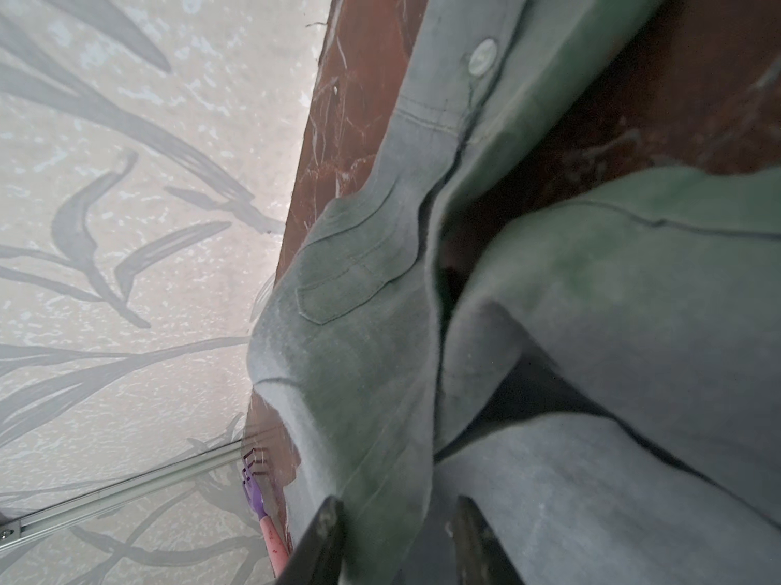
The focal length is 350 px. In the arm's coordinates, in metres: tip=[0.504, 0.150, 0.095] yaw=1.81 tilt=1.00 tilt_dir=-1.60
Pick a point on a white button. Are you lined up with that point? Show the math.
White button: pixel (484, 55)
Going straight down, the gripper lands at: (556, 419)
Gap right in the picture ≈ -0.030 m
Gap up in the picture ≈ 0.125 m
Picture right, in the arm's axes = (cos(yaw), sin(yaw)) = (cos(1.81), sin(1.81)) = (-0.237, 0.972)
Picture up, in the arm's axes = (-sin(yaw), cos(yaw)) = (-0.972, -0.237)
Move = gap right * picture right + gap up * picture up = -0.030 * (-0.237, 0.972) + 0.125 * (-0.972, -0.237) = (-0.114, -0.059) m
Target = tip + move = (0.504, 0.150) + (-0.114, -0.059) = (0.390, 0.091) m
Distance to move = sqrt((-0.114)^2 + (-0.059)^2) = 0.128 m
Lined up (within 0.02 m)? 0.128 >= 0.02, so no
